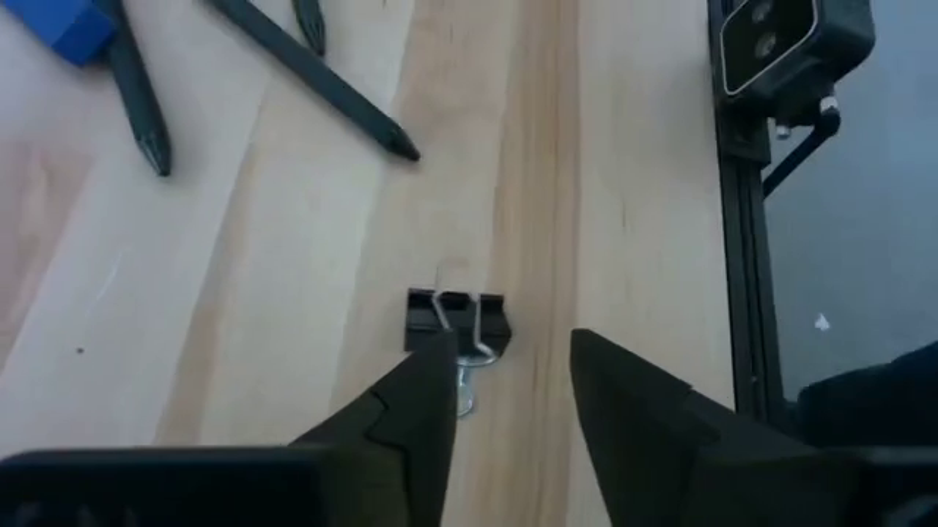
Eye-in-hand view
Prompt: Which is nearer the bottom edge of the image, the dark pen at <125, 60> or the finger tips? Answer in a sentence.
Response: The finger tips are closer to the bottom edge than the dark pen at <125, 60>.

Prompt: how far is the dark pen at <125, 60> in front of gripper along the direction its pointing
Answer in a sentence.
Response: In the gripper's forward direction, the gap from the tips to the dark pen at <125, 60> measures 0.083 m.

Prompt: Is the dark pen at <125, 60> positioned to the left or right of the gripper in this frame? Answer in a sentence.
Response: In the photo, the dark pen at <125, 60> is found to the left of the gripper.

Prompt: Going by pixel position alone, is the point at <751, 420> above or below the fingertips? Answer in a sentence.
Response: The point at <751, 420> appears below the fingertips in the photo.

